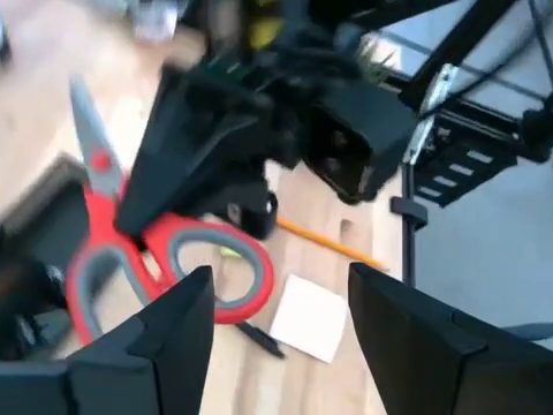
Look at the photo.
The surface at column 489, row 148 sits 698 mm from the camera.
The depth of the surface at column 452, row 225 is 1894 mm.
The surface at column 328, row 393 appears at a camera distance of 396 mm.
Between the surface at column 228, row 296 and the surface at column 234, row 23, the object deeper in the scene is the surface at column 228, row 296.
